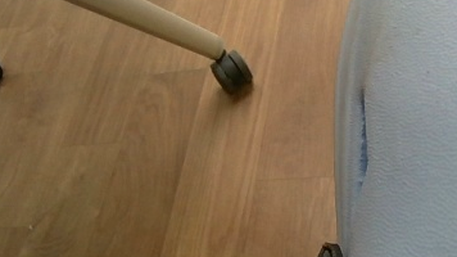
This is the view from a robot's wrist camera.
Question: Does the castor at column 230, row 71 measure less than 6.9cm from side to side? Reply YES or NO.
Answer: YES

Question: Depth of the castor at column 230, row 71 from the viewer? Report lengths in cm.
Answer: It's about 69.3cm away.

